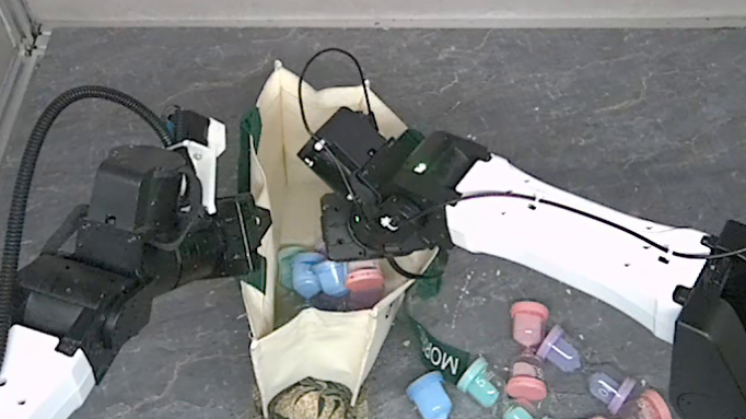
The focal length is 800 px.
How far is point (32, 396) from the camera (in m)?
0.480
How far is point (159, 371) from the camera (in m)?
0.895
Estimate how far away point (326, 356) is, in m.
0.762
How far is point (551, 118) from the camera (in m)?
1.125
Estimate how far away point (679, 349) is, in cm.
49.7
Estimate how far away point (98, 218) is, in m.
0.576
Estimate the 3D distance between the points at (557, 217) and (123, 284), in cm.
30.3
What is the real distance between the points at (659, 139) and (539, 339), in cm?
37.0
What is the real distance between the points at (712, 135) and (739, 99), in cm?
9.2
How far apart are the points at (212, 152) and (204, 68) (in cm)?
50.0
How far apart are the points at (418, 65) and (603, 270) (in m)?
0.679
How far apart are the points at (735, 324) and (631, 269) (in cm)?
6.8
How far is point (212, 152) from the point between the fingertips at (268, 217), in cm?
11.0
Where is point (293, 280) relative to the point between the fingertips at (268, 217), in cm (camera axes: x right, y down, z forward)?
1.3, 9.0, 11.9
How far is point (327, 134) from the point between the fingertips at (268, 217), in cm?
16.1
